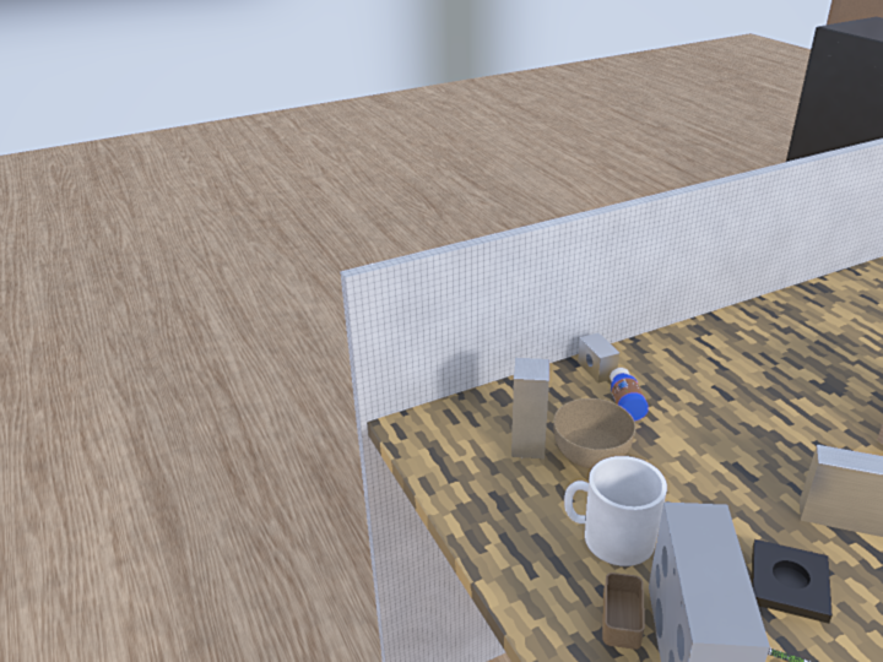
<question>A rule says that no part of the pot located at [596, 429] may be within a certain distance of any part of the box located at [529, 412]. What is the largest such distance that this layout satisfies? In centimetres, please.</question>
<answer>1</answer>
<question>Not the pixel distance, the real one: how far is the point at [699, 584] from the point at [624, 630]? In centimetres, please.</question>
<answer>13</answer>
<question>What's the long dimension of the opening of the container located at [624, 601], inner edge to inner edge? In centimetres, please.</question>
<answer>7</answer>
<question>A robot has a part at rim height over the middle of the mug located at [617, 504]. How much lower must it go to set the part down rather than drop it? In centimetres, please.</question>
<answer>10</answer>
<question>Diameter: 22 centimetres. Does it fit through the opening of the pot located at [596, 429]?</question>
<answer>No.</answer>
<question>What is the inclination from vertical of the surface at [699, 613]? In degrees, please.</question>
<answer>90</answer>
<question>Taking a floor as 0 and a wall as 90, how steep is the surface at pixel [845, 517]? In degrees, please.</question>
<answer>90</answer>
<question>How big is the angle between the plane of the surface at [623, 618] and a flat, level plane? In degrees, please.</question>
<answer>0</answer>
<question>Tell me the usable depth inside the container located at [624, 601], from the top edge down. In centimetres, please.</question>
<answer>3</answer>
